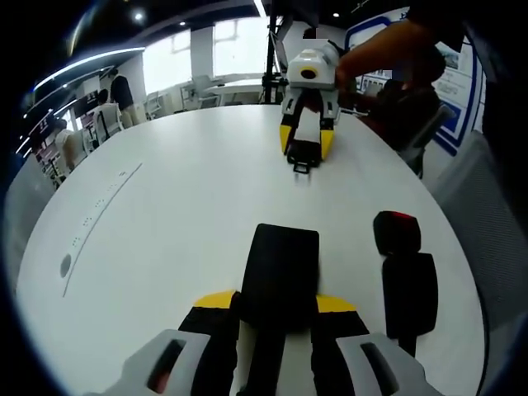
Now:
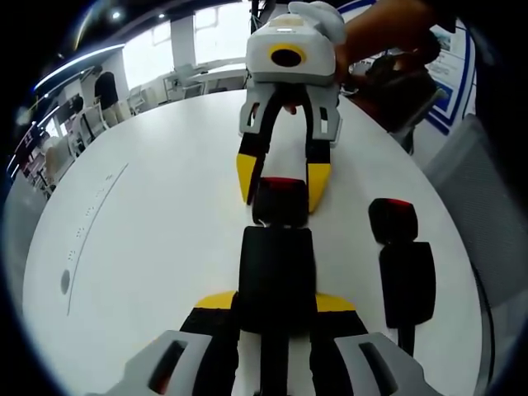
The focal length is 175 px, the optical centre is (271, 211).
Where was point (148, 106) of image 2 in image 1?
[164, 112]
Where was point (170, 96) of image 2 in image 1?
[186, 106]
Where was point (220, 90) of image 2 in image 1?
[236, 103]
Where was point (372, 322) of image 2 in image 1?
[373, 330]
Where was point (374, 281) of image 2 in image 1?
[377, 290]
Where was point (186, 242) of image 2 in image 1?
[194, 240]
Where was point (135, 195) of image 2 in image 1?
[147, 193]
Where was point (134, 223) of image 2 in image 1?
[143, 218]
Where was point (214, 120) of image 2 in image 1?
[229, 131]
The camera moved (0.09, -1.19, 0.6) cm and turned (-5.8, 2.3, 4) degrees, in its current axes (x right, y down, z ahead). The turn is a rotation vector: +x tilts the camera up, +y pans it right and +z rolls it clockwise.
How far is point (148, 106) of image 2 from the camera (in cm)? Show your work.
Match in image 1: (164, 112)
Lens distortion: too large to triangulate
Depth ≈ 235.7 cm
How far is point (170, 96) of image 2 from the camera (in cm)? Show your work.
Match in image 1: (186, 106)
Lens distortion: too large to triangulate
Depth ≈ 258.3 cm
